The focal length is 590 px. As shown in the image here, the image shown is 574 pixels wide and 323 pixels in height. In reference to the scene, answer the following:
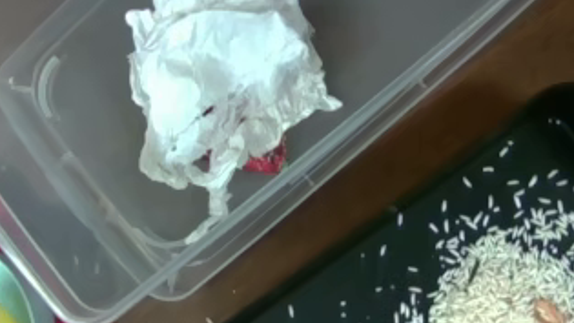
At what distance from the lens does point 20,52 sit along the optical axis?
0.36 metres

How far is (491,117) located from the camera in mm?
346

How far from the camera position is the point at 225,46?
1.024 ft

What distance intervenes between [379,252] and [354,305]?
34 millimetres

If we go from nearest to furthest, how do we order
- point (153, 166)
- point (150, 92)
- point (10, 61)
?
point (150, 92), point (153, 166), point (10, 61)

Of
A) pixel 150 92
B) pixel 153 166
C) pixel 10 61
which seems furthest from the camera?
pixel 10 61

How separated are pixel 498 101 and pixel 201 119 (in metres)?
0.17

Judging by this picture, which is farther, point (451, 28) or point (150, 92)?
point (451, 28)

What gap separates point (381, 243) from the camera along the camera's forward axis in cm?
34.3

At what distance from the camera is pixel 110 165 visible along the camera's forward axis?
363 mm

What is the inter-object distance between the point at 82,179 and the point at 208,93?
4.34 inches

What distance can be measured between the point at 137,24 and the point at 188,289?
156mm

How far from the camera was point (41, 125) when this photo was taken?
36.8cm

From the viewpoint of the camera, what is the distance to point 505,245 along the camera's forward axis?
0.34 meters

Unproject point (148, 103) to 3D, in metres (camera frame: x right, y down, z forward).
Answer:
(-0.076, -0.032, 0.324)

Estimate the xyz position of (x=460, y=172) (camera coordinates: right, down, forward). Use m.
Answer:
(0.098, 0.007, 0.342)

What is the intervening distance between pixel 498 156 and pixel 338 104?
9.5 centimetres

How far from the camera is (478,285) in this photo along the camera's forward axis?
33.5 centimetres

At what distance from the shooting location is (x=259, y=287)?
0.35 metres

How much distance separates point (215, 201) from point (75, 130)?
0.11 meters

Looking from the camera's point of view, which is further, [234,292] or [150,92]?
[234,292]

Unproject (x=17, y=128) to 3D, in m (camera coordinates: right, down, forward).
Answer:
(-0.167, -0.020, 0.358)

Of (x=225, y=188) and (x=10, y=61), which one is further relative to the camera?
(x=10, y=61)
